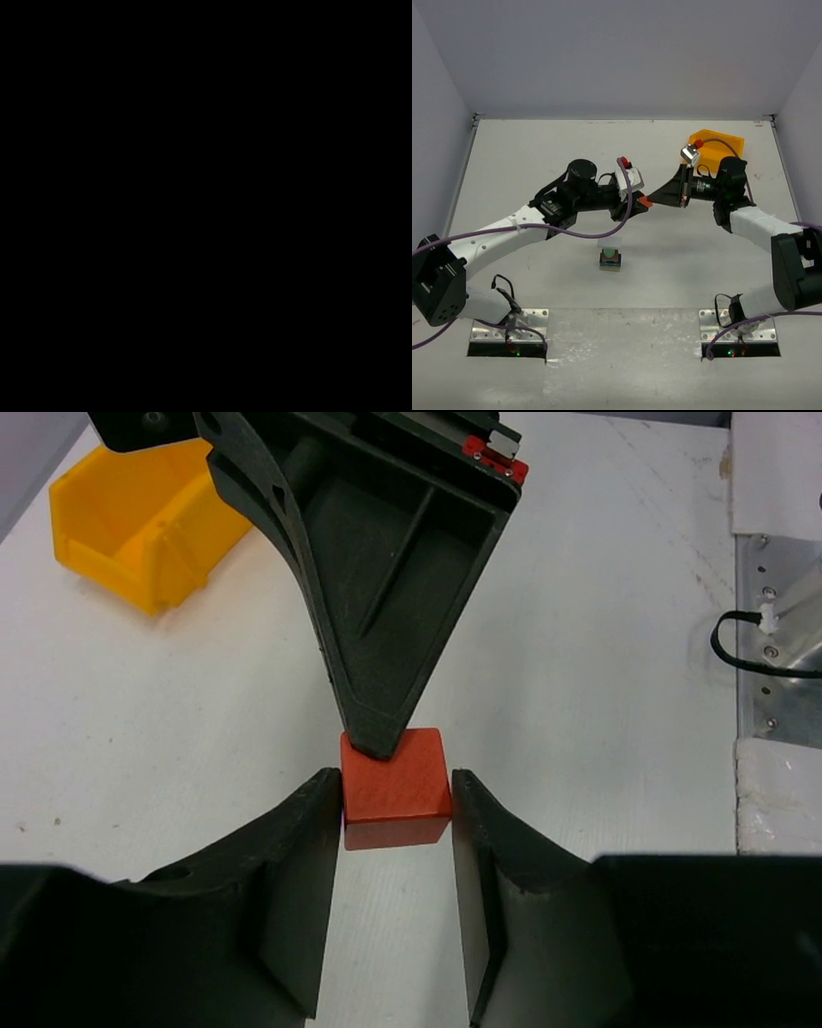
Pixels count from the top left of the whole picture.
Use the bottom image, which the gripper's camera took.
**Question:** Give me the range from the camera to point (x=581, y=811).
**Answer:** 35.9 cm.

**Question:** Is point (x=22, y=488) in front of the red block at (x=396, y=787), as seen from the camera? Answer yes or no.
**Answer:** No.

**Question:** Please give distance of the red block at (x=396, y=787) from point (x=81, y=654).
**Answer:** 42.4 cm.

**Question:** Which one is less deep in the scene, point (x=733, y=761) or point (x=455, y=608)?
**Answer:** Point (x=455, y=608).

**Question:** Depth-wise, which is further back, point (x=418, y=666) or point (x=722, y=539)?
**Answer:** Point (x=722, y=539).

